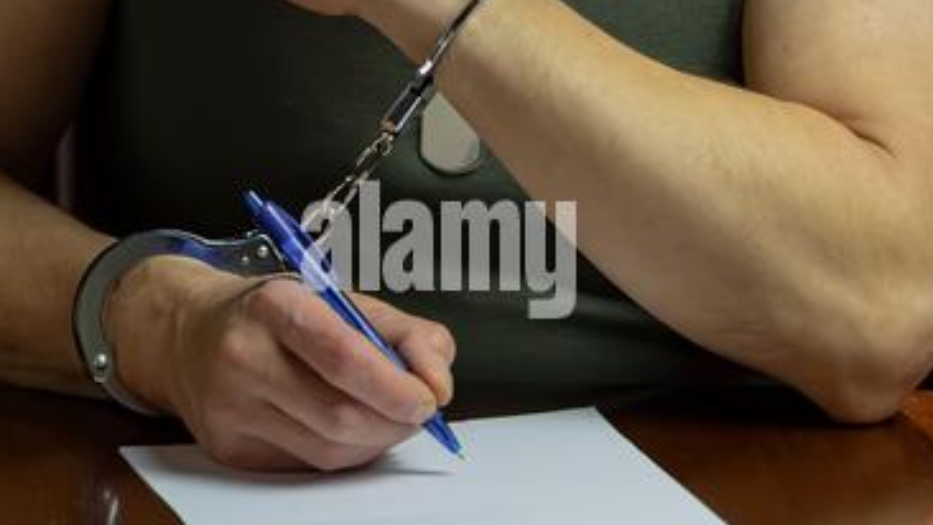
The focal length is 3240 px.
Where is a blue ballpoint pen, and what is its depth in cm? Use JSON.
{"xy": [332, 291], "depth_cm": 119.7}
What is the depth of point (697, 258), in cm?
127.0
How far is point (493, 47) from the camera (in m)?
1.269
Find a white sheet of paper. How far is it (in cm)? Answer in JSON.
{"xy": [455, 521], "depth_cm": 113.9}
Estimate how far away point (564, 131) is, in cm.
126.0
